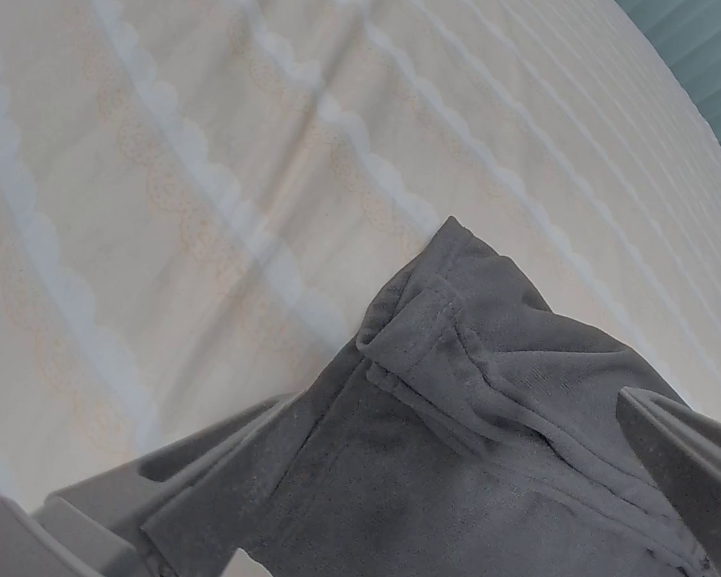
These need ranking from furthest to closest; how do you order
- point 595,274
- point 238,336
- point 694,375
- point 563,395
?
point 694,375 > point 595,274 > point 563,395 > point 238,336

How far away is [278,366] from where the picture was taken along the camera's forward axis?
0.14 metres

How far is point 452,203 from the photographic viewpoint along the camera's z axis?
0.18 m

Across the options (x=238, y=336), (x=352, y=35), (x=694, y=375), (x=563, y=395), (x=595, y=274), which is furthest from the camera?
(x=694, y=375)

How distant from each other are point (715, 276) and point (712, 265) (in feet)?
0.07

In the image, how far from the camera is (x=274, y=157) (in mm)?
156

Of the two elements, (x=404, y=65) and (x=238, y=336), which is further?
(x=404, y=65)

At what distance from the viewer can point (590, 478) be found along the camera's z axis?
0.16 meters

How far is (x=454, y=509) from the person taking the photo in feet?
0.45

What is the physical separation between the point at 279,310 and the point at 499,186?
0.511ft

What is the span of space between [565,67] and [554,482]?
0.42 metres

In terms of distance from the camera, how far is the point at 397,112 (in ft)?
0.61

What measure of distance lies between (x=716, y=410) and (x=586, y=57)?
511 mm

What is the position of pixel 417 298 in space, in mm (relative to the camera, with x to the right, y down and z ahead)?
(24, 5, 144)

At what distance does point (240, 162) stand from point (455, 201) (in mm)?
118

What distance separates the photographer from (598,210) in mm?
235

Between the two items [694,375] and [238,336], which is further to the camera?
[694,375]

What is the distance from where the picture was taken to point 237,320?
0.449 feet

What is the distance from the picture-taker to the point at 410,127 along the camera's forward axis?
0.19m

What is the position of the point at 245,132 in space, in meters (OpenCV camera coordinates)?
(-0.059, -0.073, 0.155)

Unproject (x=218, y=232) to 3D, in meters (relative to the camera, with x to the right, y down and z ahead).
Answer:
(-0.061, -0.022, 0.142)

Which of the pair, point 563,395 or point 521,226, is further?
point 521,226

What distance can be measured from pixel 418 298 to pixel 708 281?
470 millimetres
